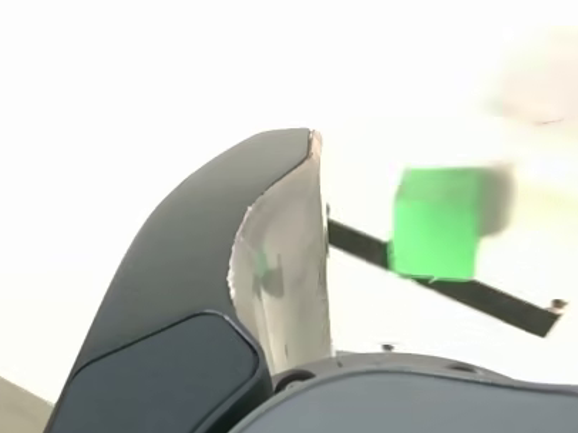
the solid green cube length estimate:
0.05 meters.
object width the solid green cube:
0.04 meters.
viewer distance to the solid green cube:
0.26 meters.
